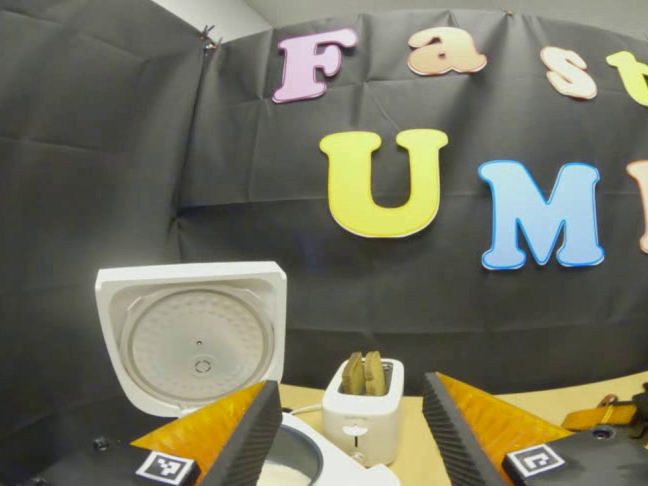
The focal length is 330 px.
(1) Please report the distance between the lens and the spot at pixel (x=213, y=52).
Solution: Around 1.107 meters.
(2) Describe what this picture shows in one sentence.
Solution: A two-fingered gripper faces a table with an open white rice cooker and a white toaster holding bread, in front of a black backdrop with colourful cut-out letters.
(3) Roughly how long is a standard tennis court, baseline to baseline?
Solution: About 23.8 m (78 ft)
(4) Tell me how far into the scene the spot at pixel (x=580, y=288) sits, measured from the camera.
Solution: Around 0.635 meters.
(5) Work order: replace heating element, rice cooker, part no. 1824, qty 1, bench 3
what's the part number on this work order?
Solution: 1824
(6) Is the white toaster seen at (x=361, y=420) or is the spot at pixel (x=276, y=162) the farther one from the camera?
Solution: The spot at pixel (x=276, y=162).
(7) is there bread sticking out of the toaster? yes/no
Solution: Yes, there is.
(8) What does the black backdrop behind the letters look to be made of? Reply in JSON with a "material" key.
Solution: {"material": "fabric or plastic sheeting"}
